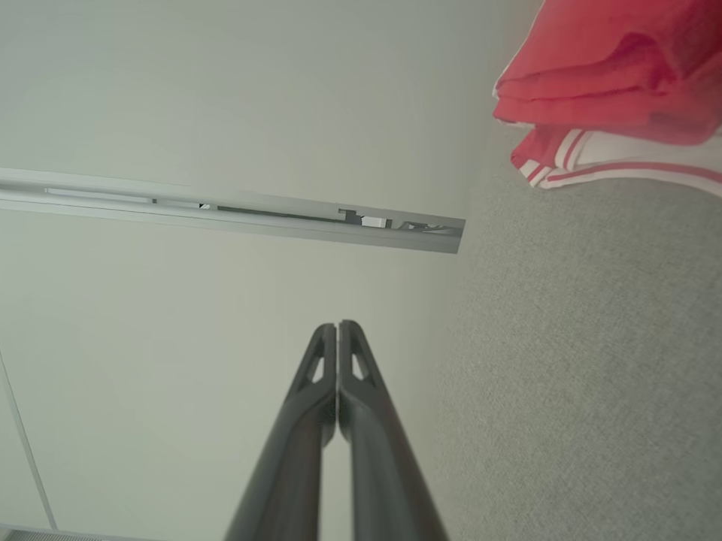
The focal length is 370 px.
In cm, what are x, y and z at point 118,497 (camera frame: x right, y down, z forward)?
(-67.1, 62.7, 91.9)

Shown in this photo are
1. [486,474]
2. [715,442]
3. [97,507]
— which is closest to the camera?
[715,442]

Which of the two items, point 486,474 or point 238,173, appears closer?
point 486,474

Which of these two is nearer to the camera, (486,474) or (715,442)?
(715,442)

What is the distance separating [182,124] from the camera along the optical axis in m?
0.687

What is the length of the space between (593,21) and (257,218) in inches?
26.28

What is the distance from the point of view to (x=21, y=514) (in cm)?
90.0

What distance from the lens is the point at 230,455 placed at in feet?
2.908

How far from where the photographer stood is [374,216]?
748 millimetres

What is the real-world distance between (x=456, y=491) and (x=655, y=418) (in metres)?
0.247

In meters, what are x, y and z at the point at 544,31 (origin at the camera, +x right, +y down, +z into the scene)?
(0.089, -0.117, 0.193)

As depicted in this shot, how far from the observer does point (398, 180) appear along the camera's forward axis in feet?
2.382

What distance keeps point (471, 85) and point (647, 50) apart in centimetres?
61.3

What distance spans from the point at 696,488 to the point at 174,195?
2.644 feet

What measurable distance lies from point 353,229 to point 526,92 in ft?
1.836

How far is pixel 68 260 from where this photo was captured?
741 mm

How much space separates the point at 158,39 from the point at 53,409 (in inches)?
34.74

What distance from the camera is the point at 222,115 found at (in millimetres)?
688

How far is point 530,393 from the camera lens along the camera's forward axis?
245 millimetres

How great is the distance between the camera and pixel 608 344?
0.187 metres

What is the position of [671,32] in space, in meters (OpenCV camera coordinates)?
(0.090, -0.069, 0.114)

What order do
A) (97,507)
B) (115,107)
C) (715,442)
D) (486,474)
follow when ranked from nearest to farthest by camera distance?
(715,442), (486,474), (115,107), (97,507)

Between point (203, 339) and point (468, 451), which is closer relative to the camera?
point (468, 451)
